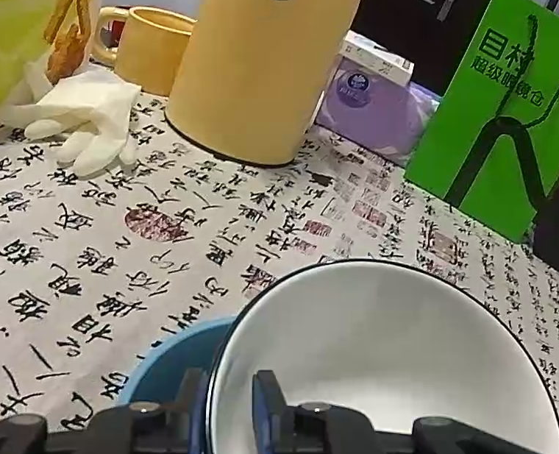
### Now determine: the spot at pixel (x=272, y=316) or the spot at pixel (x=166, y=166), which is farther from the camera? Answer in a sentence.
As for the spot at pixel (x=272, y=316) and the spot at pixel (x=166, y=166), the farther away is the spot at pixel (x=166, y=166).

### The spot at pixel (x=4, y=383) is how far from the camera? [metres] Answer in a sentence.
Looking through the camera, the spot at pixel (x=4, y=383) is about 0.230 meters away.

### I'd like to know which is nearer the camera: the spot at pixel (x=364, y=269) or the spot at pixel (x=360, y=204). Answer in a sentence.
Weighing the spot at pixel (x=364, y=269) against the spot at pixel (x=360, y=204) for camera distance, the nearer is the spot at pixel (x=364, y=269).

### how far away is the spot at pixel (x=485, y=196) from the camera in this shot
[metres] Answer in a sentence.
The camera's distance to the spot at pixel (x=485, y=196) comes out to 0.670 meters.

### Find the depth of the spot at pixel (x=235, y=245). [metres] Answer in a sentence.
The image puts the spot at pixel (x=235, y=245) at a depth of 0.411 meters.

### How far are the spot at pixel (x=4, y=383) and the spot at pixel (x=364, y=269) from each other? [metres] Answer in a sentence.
Between the spot at pixel (x=4, y=383) and the spot at pixel (x=364, y=269), the distance is 0.176 meters.

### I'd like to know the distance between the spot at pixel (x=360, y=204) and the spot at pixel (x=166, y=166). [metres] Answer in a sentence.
As the crow flies, the spot at pixel (x=360, y=204) to the spot at pixel (x=166, y=166) is 0.208 meters.

